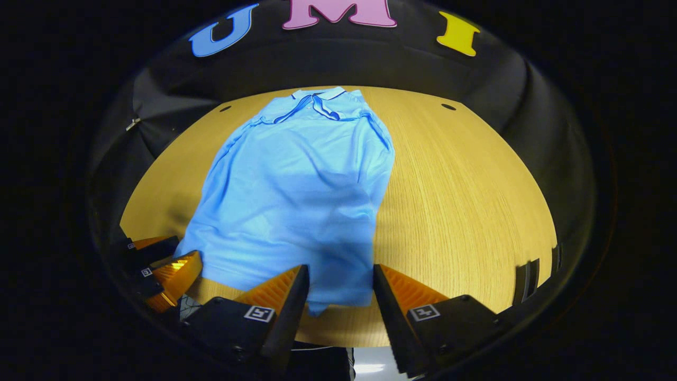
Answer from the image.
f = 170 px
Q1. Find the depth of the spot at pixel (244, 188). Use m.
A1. 0.209

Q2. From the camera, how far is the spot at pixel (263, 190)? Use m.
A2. 0.205

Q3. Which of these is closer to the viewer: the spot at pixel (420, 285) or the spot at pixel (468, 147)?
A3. spot at pixel (420, 285)

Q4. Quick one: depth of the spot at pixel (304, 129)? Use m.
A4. 0.301

